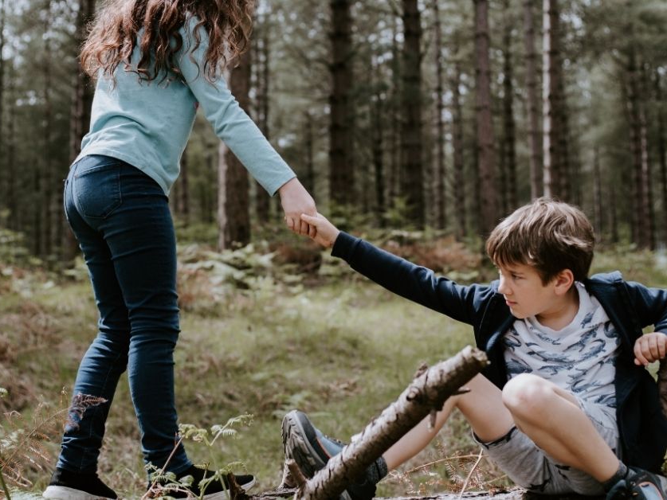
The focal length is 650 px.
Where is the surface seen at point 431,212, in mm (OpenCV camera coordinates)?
(4059, -1572, 26988)

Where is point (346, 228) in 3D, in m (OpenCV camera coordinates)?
(0.21, -0.37, 10.92)

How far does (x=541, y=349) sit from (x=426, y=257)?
7.79 metres

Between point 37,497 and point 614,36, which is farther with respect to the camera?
point 614,36

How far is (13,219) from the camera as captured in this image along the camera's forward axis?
1226 inches

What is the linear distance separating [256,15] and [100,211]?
20260 mm

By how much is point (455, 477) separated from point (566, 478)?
2.27 ft

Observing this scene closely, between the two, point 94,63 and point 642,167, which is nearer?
point 94,63

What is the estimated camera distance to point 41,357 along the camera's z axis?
16.6 feet

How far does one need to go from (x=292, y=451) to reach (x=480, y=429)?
66 cm

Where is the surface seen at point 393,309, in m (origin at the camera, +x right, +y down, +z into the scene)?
(0.73, 0.72, 7.92)

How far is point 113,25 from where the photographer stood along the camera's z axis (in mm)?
2491

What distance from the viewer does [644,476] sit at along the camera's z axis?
209 cm

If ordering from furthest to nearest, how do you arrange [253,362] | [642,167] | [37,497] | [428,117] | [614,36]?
[428,117] → [642,167] → [614,36] → [253,362] → [37,497]

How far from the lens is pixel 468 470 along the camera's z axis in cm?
349

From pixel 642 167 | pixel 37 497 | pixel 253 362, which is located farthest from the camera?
pixel 642 167

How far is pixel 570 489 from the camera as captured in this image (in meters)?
2.27

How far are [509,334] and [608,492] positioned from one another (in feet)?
2.02

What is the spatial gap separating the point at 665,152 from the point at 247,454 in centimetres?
2746

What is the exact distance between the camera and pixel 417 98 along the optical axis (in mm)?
12726

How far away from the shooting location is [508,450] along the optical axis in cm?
225

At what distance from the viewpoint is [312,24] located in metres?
21.2

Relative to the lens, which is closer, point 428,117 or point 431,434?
point 431,434
